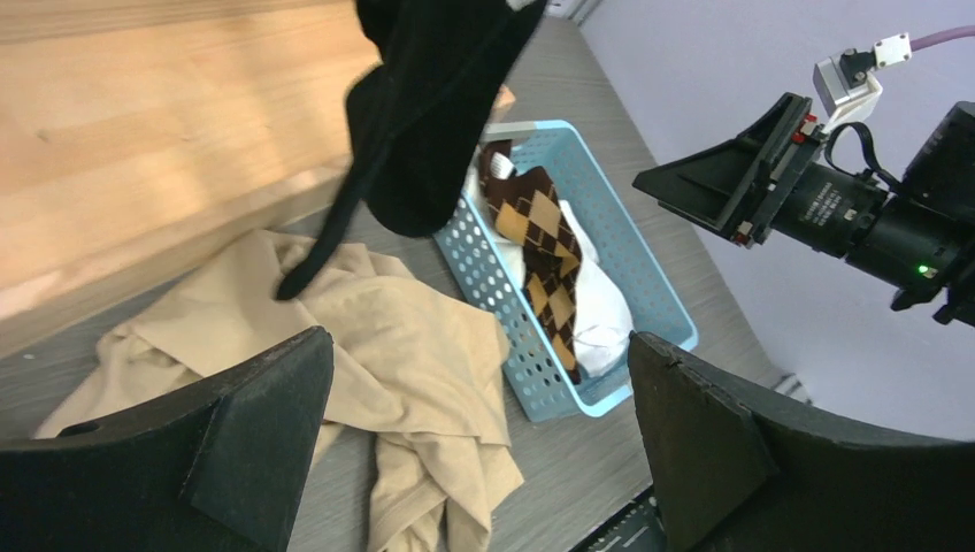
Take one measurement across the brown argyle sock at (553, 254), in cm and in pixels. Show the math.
True span ≈ 6.2 cm
Endpoints: (525, 266), (578, 244)
Span in the image = √((578 - 525)² + (266 - 244)²) = 57 px
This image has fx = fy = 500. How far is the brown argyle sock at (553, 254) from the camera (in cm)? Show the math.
Distance from the camera = focal length · true span / span in the image = 500 · 6.2 / 57 = 54.4 cm
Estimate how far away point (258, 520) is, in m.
0.099
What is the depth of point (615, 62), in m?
0.885
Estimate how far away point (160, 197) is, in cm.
38.4
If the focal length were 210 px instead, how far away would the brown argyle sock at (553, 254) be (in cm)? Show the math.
Distance from the camera = focal length · true span / span in the image = 210 · 6.2 / 57 = 22.8 cm
